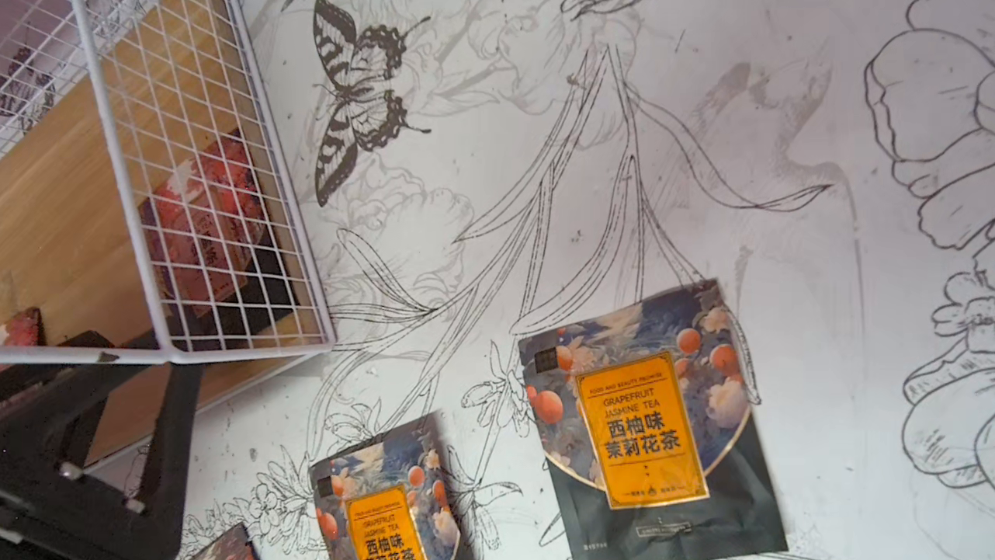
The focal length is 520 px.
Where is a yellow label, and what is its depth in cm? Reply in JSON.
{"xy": [632, 396], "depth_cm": 19.7}
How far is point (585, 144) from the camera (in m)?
0.205
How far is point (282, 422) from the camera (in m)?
0.268
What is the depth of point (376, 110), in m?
0.241
